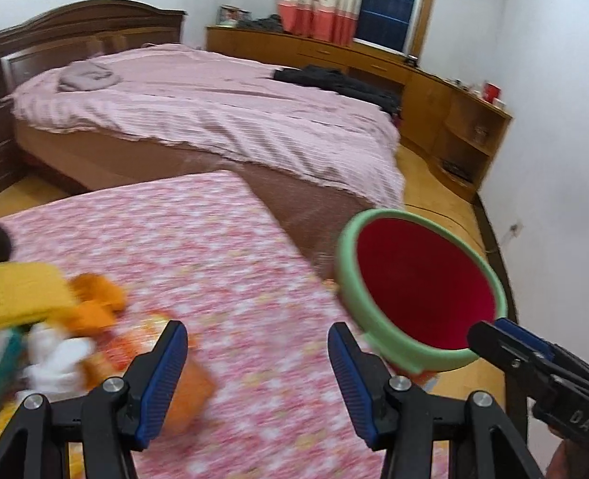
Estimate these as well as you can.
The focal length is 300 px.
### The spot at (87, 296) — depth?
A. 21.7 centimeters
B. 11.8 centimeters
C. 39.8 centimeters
A. 21.7 centimeters

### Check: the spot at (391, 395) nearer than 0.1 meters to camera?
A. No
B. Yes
B. Yes

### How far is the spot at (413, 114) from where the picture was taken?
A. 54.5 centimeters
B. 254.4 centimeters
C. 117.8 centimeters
B. 254.4 centimeters

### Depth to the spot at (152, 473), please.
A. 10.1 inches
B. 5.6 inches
B. 5.6 inches

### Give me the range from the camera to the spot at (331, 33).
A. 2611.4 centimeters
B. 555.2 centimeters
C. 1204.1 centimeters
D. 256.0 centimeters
D. 256.0 centimeters

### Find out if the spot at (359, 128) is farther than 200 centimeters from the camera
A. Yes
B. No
B. No

